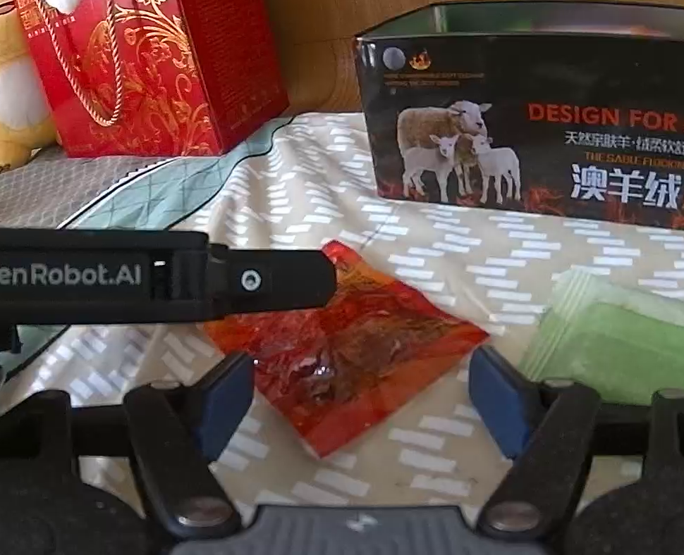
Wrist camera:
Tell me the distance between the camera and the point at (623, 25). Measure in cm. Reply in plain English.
25.4 cm.
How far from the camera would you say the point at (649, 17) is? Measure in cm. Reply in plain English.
Looks like 24.3 cm.
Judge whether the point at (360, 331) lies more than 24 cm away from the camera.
no
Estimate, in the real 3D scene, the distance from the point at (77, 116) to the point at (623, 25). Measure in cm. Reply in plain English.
Somewhere around 43.2 cm.
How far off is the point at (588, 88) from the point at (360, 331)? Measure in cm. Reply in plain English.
roughly 12.9 cm
